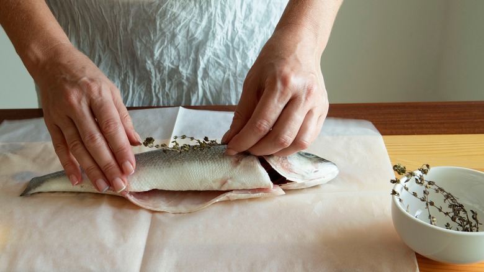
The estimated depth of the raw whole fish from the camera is 75.6 centimeters.
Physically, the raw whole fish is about 33.5 centimeters in length.
